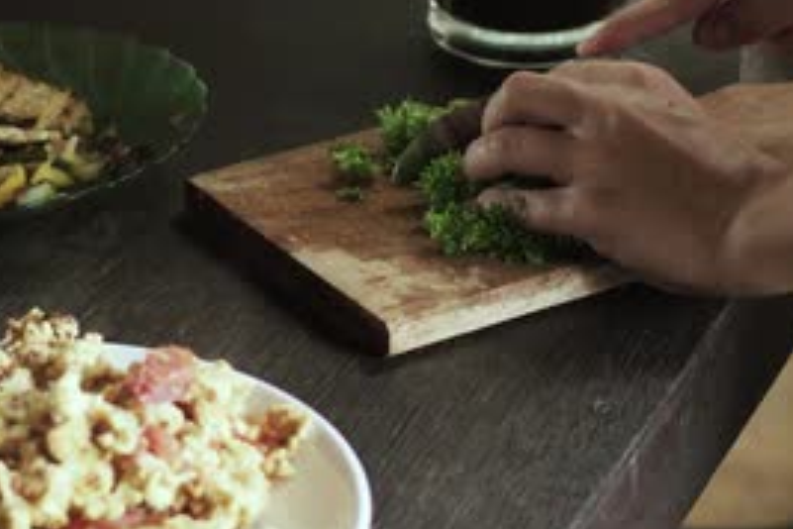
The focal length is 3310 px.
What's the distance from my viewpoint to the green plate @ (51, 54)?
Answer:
Estimated at 4.8 feet.
